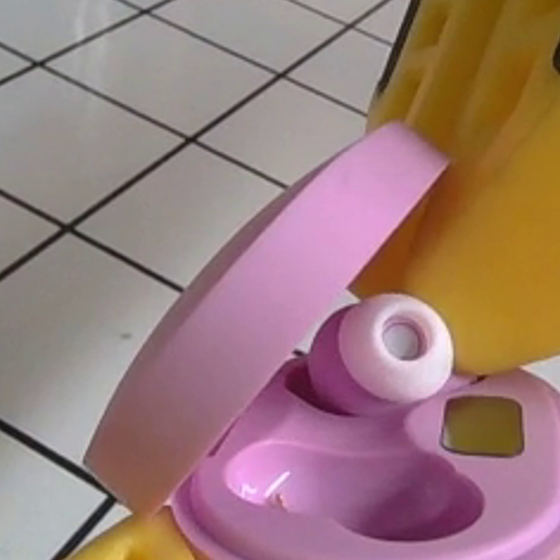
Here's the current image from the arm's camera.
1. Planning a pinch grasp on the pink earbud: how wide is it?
I'd say 16 mm.
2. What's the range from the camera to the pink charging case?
The depth is 92 mm.
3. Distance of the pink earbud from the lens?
Roughly 100 mm from the viewpoint.
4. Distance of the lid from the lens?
Estimated at 79 mm.
